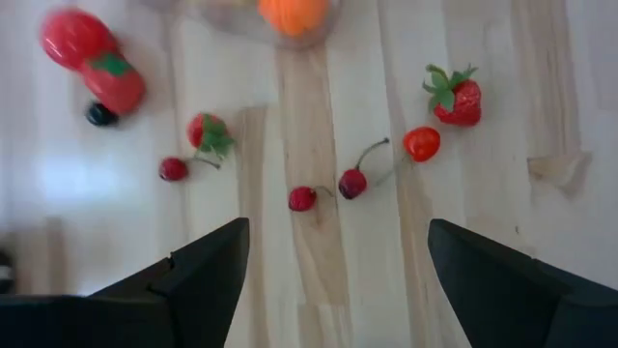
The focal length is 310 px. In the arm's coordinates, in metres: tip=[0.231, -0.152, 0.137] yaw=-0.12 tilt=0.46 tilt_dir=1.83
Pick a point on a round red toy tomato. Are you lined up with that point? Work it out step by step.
Round red toy tomato: pixel (75, 35)
Where the gripper would land: (357, 214)
Error right in the image ≈ -0.236 m
Error up in the image ≈ 0.153 m
Image right, in the arm's axes = (cos(yaw), sin(yaw)) = (cos(-0.12), sin(-0.12)) = (0.993, -0.120)
Image up, in the arm's axes = (-sin(yaw), cos(yaw)) = (0.120, 0.993)
Move = error right × image right + error up × image up = -0.236 × (0.993, -0.120) + 0.153 × (0.120, 0.993) = (-0.216, 0.180) m
New position = tip + move = (0.231, -0.152) + (-0.216, 0.180) = (0.015, 0.028) m
Length of the move = √((-0.216)² + 0.180²) = 0.281 m
Lined up (within 0.02 m)? 0.281 ≥ 0.02, so no
